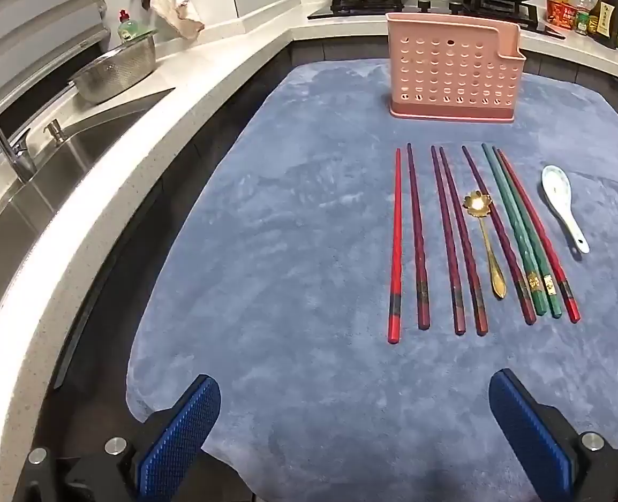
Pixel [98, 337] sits 302 millimeters from the camera.
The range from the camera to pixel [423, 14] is 345 millimeters.
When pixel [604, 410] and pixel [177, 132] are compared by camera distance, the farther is pixel [177, 132].
